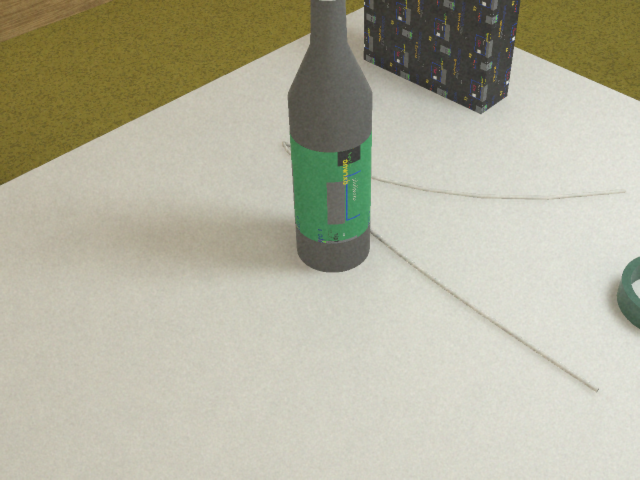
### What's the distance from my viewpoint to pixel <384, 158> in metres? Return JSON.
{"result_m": 1.011}

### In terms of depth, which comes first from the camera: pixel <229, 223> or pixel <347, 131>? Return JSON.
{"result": "pixel <347, 131>"}

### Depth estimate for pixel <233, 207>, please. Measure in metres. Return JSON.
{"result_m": 0.953}

